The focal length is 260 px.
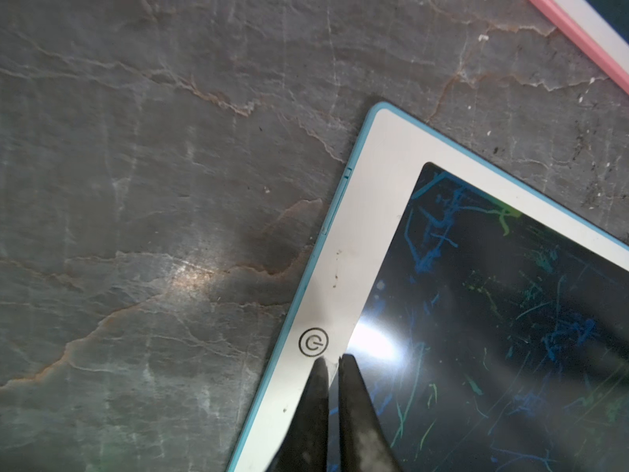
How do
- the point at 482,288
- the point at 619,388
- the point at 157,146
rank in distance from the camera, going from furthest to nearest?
the point at 619,388, the point at 482,288, the point at 157,146

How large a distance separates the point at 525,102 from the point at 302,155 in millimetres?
106

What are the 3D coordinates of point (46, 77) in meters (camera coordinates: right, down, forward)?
(-0.087, -0.049, 0.092)

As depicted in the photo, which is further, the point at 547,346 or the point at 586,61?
the point at 547,346

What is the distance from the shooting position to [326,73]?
101 mm

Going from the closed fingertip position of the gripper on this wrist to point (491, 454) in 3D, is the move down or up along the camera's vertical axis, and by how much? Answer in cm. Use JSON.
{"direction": "down", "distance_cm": 6.6}

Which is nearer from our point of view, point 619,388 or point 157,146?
point 157,146

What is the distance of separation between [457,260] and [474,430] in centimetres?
9.1

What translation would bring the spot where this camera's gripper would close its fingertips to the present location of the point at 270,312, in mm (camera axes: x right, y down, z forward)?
(-26, -17, 19)

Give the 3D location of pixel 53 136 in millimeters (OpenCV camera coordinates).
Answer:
(-88, -32, 95)

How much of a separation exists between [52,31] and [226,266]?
0.296 feet

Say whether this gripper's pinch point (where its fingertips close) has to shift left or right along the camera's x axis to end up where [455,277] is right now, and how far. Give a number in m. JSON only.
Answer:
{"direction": "right", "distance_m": 0.059}

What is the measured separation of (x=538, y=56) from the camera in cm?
11.0

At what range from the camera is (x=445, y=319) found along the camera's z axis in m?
0.12

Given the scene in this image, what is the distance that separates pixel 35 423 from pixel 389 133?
173 mm

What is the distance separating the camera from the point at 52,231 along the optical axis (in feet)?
0.33

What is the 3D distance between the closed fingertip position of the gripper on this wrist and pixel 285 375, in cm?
2.9

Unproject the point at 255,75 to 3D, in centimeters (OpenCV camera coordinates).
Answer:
(-2.2, -5.6, 9.9)

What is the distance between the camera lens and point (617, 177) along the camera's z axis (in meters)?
0.13

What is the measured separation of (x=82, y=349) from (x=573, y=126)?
234 millimetres

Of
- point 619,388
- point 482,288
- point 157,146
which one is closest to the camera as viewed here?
point 157,146

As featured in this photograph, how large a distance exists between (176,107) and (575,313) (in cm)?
21.2

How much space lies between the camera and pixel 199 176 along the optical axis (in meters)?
0.10

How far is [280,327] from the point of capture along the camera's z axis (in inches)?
4.61

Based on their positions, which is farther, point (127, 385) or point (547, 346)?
point (547, 346)

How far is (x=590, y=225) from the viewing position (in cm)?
12.5

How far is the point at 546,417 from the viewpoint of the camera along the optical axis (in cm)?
14.4
